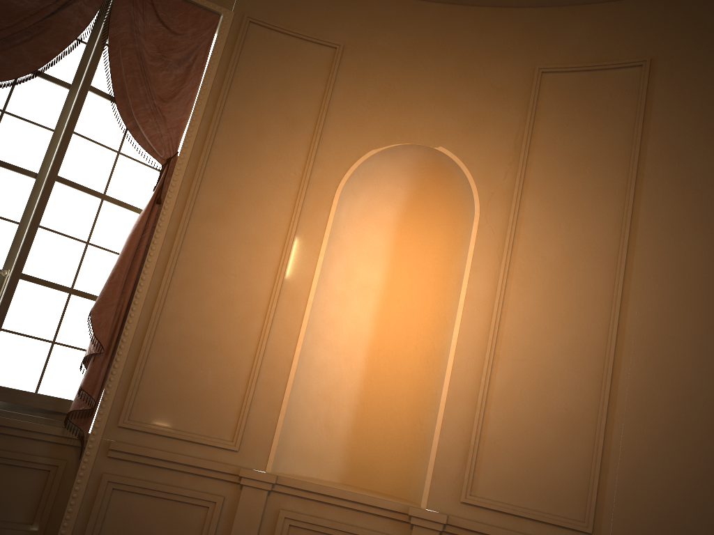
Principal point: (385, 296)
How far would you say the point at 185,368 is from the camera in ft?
12.2

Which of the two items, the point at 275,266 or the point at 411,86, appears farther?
the point at 411,86

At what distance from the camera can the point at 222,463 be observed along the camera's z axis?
3.61 meters

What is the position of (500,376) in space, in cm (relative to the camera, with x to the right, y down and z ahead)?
(67, 47, 359)

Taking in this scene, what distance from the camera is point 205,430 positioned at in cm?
366

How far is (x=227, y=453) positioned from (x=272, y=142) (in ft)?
6.58

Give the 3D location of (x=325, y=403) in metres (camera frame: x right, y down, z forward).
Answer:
(-0.40, 0.71, 4.08)

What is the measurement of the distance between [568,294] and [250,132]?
2279mm

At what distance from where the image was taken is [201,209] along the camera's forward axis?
3907 millimetres

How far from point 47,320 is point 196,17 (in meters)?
2.19

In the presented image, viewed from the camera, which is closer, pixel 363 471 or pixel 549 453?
pixel 549 453

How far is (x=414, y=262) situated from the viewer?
14.4 ft

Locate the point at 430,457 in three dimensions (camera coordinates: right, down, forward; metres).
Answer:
(0.26, 0.93, 3.56)

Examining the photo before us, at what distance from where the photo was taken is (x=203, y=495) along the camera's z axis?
356 cm

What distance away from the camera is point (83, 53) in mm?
3933

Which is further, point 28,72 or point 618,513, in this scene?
point 28,72

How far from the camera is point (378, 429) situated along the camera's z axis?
4112 millimetres

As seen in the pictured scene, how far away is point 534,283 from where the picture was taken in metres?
3.68

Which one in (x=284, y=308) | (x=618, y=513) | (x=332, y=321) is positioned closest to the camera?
(x=618, y=513)

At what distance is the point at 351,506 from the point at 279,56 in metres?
2.97

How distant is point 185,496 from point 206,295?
46.6 inches

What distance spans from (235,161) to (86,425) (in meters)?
1.84

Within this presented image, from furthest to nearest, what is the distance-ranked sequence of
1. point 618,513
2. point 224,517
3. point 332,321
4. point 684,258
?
point 332,321 > point 224,517 > point 684,258 > point 618,513
